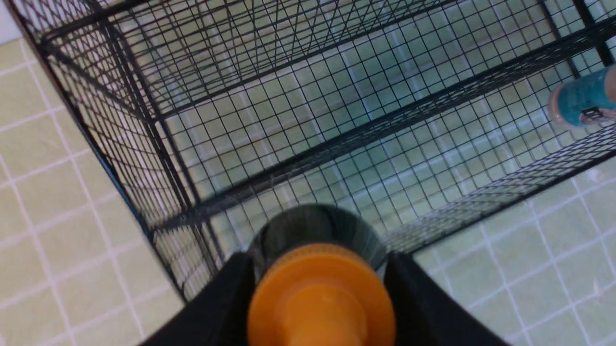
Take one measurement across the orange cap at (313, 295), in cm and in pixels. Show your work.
Actual size ≈ 2.8 cm
Endpoints: (253, 295), (388, 295)
Apparent size = 388 - 253 = 135 px
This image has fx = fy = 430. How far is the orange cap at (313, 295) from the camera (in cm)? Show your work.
Depth = focal length * actual size / apparent size = 430 * 2.8 / 135 = 8.9 cm
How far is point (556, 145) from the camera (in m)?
0.383
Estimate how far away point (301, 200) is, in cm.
35.6
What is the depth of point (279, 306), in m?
0.089
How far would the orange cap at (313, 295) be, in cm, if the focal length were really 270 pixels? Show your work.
Depth = focal length * actual size / apparent size = 270 * 2.8 / 135 = 5.6 cm
